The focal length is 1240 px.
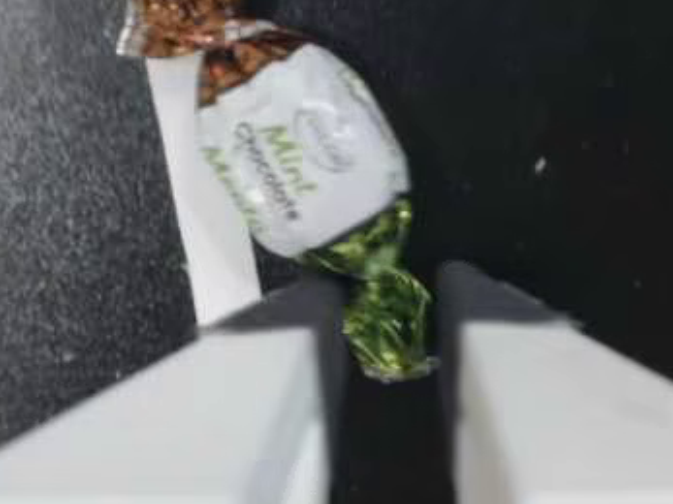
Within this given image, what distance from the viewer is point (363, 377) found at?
13.9 centimetres

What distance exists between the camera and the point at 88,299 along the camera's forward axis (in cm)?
13.3

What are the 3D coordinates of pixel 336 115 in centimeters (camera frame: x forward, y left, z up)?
(12.2, 0.0, 1.3)

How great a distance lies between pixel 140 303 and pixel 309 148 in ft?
0.089

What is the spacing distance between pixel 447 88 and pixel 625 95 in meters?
0.019

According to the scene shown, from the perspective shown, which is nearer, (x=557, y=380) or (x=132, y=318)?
(x=557, y=380)

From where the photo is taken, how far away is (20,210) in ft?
0.427

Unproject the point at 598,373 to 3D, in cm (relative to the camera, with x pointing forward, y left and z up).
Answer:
(8.7, -1.9, -0.9)

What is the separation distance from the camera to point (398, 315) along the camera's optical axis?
12.9cm

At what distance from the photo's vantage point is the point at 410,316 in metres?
0.129

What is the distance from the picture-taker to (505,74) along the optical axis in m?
0.130

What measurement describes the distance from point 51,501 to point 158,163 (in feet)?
0.222

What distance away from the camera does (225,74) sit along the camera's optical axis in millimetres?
122

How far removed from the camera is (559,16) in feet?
0.420

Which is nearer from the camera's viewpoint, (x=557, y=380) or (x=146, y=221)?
(x=557, y=380)

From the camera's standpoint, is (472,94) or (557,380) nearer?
(557,380)

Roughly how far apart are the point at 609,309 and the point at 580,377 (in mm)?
50

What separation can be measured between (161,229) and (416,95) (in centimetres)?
3.0

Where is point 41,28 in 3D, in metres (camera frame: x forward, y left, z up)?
(0.127, 0.030, 0.022)

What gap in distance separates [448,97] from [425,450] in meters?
0.041

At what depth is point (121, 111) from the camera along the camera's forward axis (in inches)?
5.08
